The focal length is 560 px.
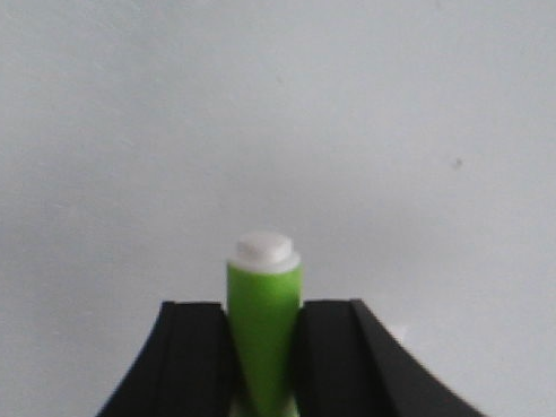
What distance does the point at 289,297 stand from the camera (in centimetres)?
10.8

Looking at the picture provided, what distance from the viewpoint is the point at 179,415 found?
0.081 metres

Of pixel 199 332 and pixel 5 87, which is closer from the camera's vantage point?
pixel 199 332

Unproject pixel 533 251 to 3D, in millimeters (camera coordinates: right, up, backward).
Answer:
(82, -14, -184)

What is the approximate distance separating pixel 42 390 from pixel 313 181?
4.33 inches

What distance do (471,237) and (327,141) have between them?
0.056 meters

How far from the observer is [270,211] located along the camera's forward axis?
0.592 feet

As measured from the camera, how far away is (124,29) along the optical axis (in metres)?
0.176

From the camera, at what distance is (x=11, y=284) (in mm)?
177

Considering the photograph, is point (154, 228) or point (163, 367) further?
point (154, 228)

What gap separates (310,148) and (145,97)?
5.6cm

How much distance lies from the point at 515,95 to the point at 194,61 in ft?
0.340

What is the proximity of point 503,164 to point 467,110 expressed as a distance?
0.021 metres

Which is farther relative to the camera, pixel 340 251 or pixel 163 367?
pixel 340 251

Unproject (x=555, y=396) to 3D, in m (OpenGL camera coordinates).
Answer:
(0.088, -0.060, -0.184)

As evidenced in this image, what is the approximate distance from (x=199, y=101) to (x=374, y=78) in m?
0.057

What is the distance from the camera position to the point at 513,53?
0.182m

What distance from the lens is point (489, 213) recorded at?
183 mm

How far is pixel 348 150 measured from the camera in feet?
0.593

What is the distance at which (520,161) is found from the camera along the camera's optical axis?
0.183m

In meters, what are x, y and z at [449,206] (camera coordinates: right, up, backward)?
(0.055, 0.001, -0.182)
